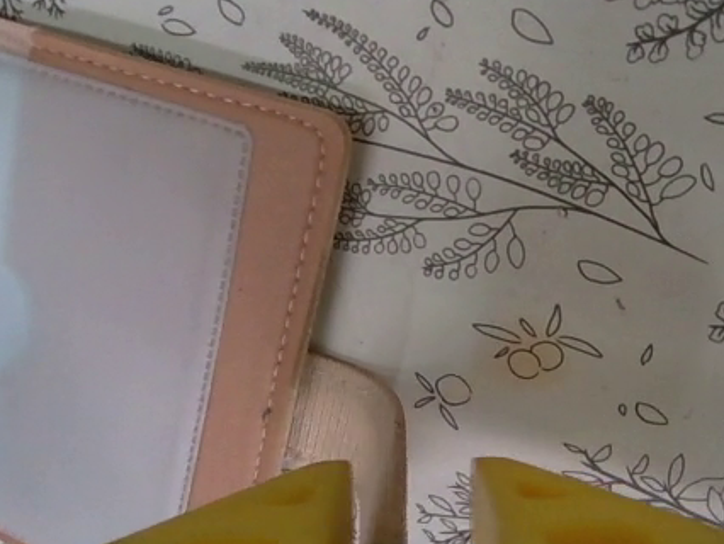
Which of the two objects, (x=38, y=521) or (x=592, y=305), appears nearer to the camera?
(x=592, y=305)

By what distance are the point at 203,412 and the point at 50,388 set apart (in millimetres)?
38

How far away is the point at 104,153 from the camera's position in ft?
0.396

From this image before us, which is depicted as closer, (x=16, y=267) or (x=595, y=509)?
(x=595, y=509)

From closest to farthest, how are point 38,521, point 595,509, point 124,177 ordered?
1. point 595,509
2. point 124,177
3. point 38,521

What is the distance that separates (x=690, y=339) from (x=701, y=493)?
0.025 meters

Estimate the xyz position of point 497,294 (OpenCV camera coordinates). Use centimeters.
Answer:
(2.1, 0.4, 10.3)

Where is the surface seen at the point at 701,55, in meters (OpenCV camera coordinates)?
(0.046, -0.029, 0.085)

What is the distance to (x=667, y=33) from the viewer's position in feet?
0.280

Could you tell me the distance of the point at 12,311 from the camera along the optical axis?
0.138m

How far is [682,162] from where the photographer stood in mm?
89

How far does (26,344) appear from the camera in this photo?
5.48 inches

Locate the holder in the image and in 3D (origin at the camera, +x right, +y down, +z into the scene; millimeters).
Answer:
(286, 274), at (-12, 0, 112)

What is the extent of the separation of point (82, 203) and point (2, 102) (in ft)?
0.079

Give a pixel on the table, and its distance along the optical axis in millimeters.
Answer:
(675, 87), 87 millimeters

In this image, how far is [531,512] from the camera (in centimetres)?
7.3

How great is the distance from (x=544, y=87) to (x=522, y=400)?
0.049 metres

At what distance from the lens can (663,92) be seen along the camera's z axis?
0.287ft

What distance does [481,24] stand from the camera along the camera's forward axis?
9.3 cm
